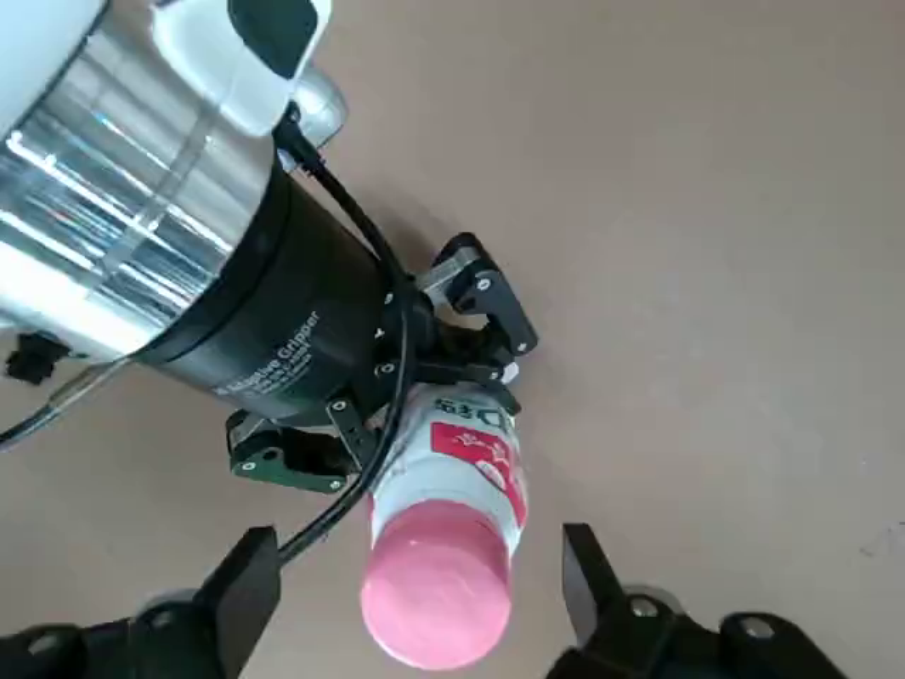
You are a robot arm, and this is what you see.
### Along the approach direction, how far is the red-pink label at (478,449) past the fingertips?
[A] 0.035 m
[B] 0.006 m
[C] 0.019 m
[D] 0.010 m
A

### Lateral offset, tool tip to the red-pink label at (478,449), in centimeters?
1.7 cm right.

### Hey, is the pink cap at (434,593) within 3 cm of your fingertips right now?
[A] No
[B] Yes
B

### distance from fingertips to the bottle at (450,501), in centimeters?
1.2 cm.

